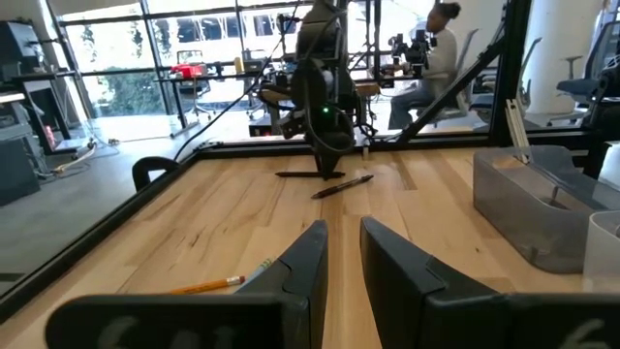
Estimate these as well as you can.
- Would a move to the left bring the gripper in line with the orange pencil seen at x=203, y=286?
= yep
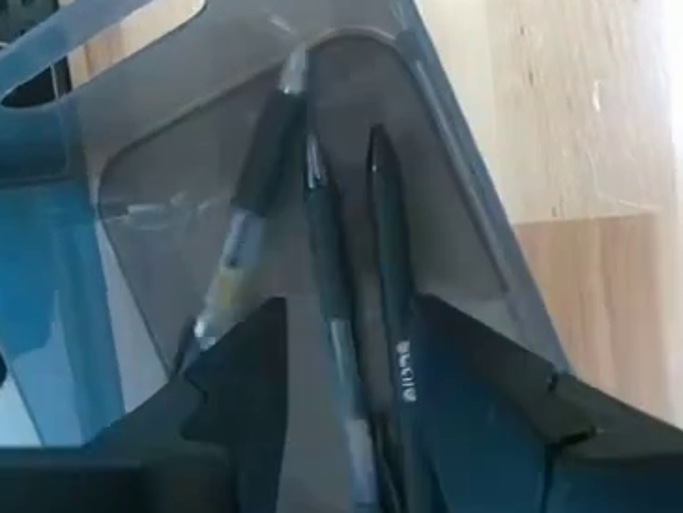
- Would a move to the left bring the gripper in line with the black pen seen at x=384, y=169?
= nope
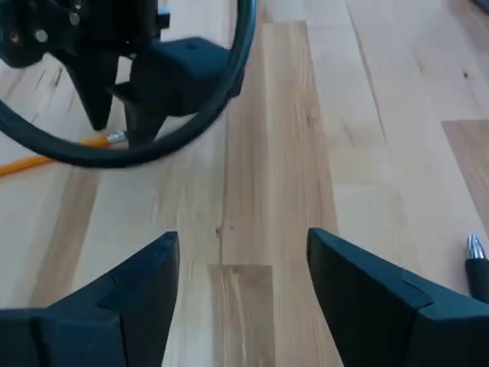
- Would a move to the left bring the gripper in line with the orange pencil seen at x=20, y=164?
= yep
